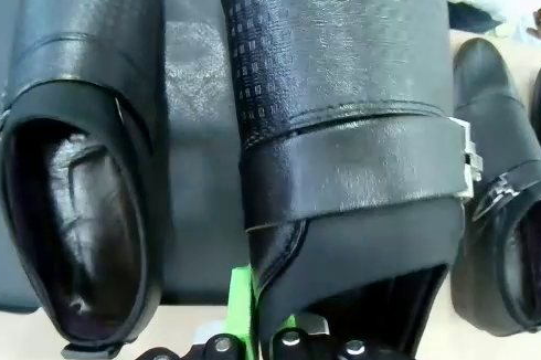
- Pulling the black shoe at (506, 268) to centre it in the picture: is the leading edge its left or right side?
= left
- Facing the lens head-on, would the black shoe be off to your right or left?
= left
